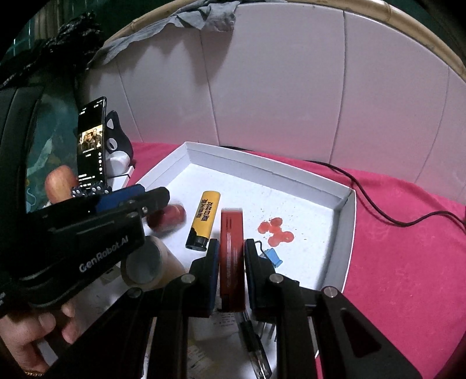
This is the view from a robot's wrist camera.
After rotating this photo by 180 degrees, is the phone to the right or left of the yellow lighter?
right
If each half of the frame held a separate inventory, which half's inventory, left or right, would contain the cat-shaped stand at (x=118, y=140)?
left
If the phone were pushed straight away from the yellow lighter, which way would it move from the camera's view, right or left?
left
